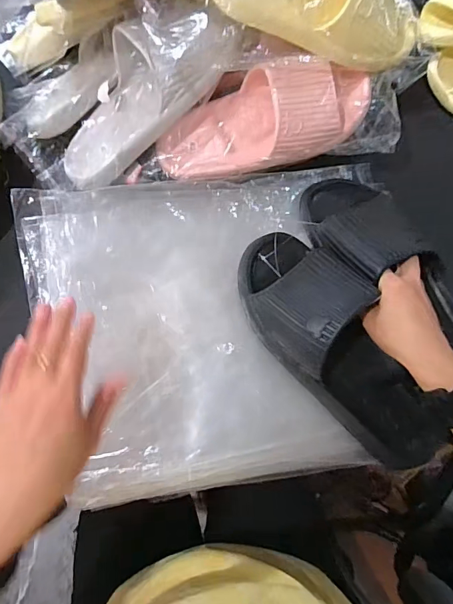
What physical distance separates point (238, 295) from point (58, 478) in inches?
9.94

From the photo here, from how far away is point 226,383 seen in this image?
419 mm

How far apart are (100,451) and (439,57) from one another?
683mm

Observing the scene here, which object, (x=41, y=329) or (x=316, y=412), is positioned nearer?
(x=41, y=329)

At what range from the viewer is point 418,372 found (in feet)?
1.221

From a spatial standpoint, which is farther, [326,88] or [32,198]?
[326,88]

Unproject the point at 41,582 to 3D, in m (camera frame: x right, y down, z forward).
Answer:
(-0.493, 0.749, 1.027)

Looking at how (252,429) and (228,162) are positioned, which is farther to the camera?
(228,162)

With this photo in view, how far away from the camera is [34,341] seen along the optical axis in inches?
12.47

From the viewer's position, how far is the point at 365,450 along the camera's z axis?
41.8 cm

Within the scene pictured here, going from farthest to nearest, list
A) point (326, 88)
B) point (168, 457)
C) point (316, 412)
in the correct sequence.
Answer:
point (326, 88)
point (316, 412)
point (168, 457)

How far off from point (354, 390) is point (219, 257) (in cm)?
20.0

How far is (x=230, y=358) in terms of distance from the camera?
0.426 metres

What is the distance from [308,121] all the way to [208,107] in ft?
0.411

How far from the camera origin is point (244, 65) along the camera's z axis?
0.492 meters

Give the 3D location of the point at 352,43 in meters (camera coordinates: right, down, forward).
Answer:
(0.131, -0.272, 0.459)

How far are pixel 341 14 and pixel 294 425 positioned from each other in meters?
0.423

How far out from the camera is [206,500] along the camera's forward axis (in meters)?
0.648

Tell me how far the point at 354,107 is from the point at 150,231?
28.0 centimetres

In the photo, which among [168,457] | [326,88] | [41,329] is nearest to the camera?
[41,329]

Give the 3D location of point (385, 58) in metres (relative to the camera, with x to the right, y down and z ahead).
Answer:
(0.176, -0.271, 0.487)

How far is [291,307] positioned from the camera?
0.411 meters

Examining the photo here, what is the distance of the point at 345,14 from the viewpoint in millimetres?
447
